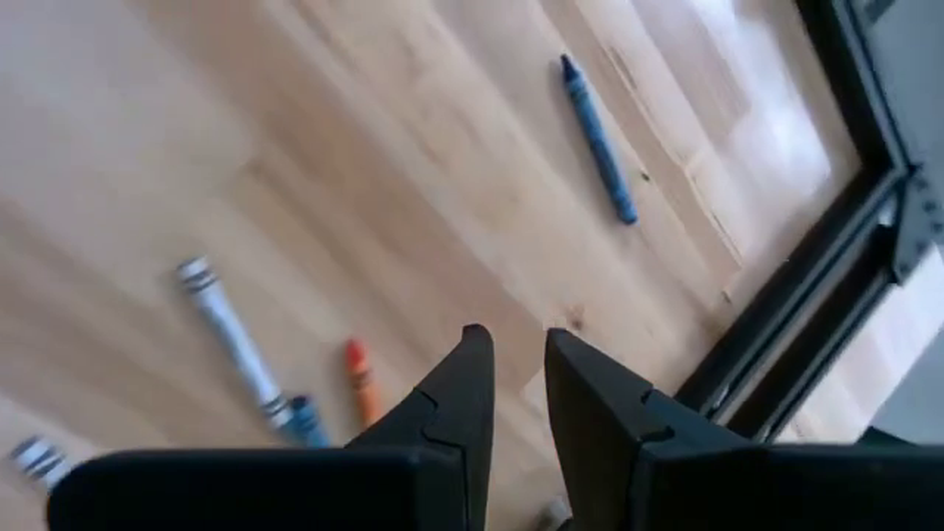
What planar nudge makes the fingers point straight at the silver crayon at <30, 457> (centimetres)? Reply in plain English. That's 18.0 cm to the left and 7.5 cm down.
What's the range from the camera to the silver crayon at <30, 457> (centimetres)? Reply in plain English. Around 17.8 cm.
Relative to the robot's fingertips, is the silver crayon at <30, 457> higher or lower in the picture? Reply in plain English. The silver crayon at <30, 457> is lower in the picture.
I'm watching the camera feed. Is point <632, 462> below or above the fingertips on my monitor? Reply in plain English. In the shot, point <632, 462> is below the fingertips.
